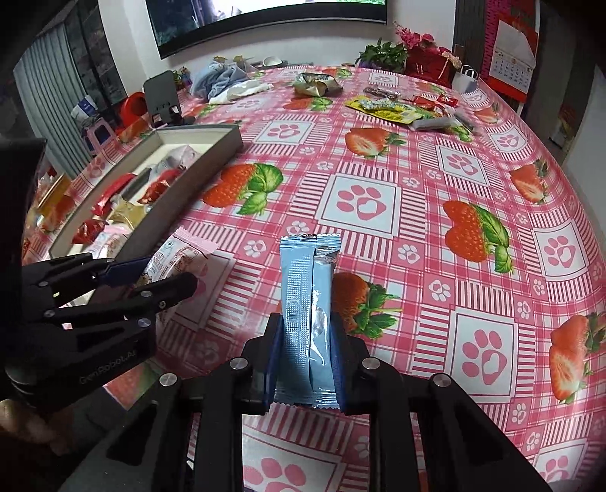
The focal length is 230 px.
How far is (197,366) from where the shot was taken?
145 mm

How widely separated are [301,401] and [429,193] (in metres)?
0.223

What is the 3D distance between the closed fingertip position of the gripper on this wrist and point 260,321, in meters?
0.047

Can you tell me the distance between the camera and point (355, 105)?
33.2 centimetres

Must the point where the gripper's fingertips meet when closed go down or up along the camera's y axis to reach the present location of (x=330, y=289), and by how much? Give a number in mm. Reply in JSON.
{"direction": "up", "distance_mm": 21}

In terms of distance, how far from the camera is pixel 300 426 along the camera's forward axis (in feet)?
0.396

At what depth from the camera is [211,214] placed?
8.79 inches

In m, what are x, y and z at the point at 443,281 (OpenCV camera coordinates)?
(0.111, 0.018, 0.164)

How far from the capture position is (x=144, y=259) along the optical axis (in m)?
0.151

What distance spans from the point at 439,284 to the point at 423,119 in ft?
0.956

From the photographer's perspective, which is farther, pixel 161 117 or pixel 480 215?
pixel 161 117

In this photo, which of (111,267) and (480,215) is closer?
(111,267)

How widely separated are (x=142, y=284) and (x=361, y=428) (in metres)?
0.185

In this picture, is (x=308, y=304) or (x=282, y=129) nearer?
(x=308, y=304)

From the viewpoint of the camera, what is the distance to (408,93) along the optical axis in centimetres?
37.8

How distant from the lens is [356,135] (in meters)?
0.280

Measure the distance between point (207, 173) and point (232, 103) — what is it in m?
0.282

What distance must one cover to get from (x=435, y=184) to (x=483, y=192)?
7.1cm

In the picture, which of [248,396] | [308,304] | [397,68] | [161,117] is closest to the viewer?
[248,396]

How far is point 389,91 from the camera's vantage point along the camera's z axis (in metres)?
0.365

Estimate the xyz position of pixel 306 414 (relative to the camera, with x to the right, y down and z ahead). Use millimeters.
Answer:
(1, 98, 125)

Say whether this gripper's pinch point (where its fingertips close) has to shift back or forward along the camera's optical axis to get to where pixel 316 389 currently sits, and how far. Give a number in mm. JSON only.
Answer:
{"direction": "back", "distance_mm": 33}

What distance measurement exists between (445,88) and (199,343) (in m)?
0.741

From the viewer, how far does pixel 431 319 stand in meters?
0.150

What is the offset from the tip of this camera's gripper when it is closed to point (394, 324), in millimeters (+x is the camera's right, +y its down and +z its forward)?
(61, 9, 23)

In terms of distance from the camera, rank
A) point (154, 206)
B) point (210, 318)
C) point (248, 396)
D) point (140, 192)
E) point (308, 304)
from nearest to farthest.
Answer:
point (248, 396) < point (308, 304) < point (210, 318) < point (154, 206) < point (140, 192)

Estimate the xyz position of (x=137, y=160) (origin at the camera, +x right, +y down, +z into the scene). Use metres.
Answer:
(-0.296, -0.175, 0.306)
